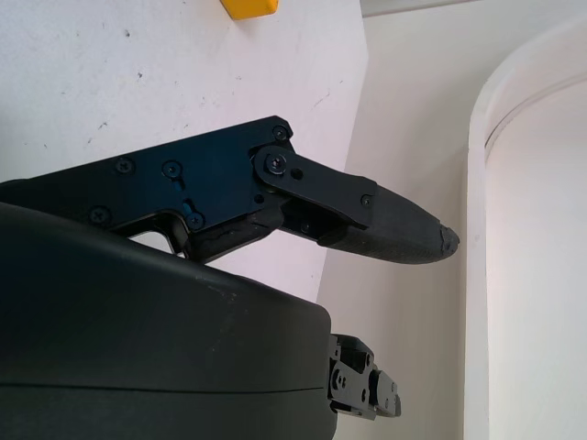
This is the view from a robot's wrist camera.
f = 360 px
I'd like the distance from the camera to the point at (221, 382).
about 6.6 cm
Along the optical axis, what's the offset from the point at (280, 133) to the point at (503, 245)?
about 46.0 cm
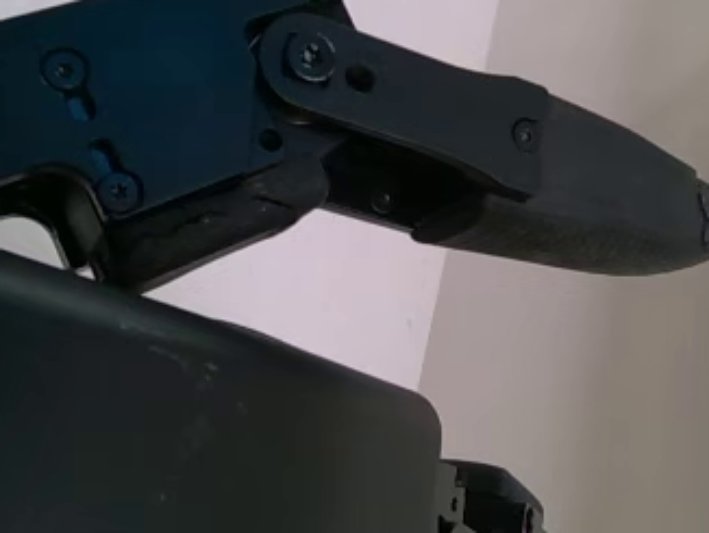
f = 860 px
I'd like the distance from the camera to the point at (140, 46).
about 8.0 cm
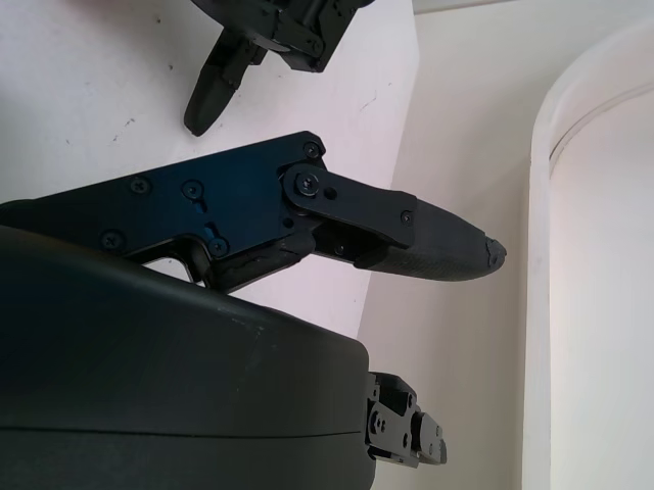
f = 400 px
I'd like the distance from the camera to the point at (466, 470).
about 49.6 cm
